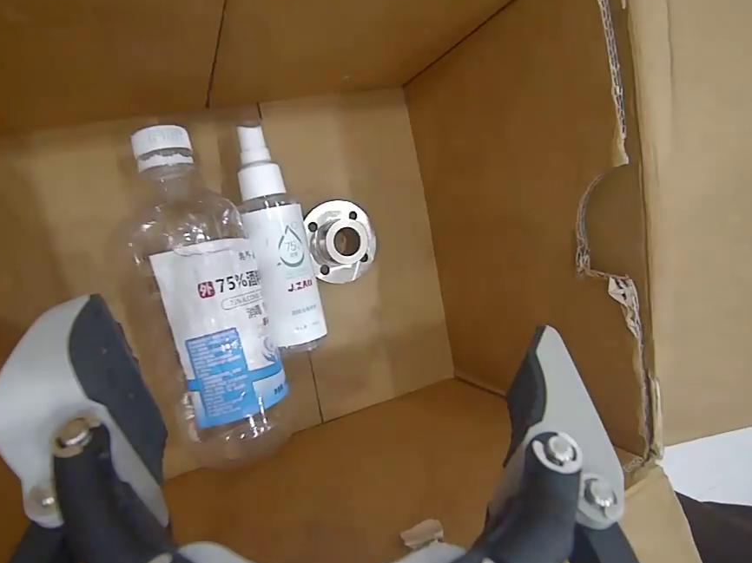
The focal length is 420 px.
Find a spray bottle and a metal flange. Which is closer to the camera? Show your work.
Spray bottle: pixel (283, 254), depth ≈ 23.8 cm
Metal flange: pixel (341, 241), depth ≈ 27.4 cm
Depths: 23.8 < 27.4
Closer: spray bottle
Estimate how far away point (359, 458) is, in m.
0.25
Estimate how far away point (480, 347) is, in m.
0.29
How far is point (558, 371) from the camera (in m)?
0.10
